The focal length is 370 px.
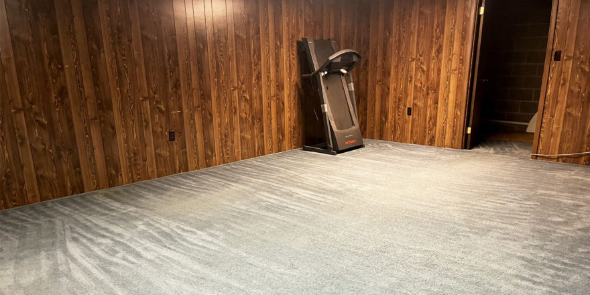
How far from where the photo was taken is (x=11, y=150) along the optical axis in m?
2.72

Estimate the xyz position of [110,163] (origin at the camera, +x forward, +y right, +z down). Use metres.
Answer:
(3.22, -1.63, 0.14)

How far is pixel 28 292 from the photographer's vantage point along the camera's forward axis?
5.72 feet

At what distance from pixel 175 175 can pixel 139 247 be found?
1.50m

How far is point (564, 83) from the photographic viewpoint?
369cm

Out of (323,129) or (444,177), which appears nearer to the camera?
(444,177)

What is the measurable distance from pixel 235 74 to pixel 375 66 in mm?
2117

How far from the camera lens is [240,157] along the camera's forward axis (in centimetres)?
416

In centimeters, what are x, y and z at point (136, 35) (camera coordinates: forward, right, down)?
(320, -139, -98)

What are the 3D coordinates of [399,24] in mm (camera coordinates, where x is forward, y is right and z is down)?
(4762, 1365, -1601)

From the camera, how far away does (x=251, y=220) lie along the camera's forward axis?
8.29 feet

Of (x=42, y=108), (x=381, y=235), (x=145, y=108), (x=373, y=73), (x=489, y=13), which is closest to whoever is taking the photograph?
(x=381, y=235)

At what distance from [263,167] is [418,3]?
2834 millimetres

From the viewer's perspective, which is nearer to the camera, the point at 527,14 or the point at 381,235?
the point at 381,235

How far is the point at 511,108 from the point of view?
5977mm

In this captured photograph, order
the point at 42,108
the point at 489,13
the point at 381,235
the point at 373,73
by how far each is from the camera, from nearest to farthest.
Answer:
1. the point at 381,235
2. the point at 42,108
3. the point at 489,13
4. the point at 373,73

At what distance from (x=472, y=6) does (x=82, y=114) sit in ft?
13.7

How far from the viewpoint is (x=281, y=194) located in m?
3.04

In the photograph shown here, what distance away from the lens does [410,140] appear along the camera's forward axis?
495cm

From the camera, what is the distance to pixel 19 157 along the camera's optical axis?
2.76 meters

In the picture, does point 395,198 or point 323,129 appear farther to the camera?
point 323,129

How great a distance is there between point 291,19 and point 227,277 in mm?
3371

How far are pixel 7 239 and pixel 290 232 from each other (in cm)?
178
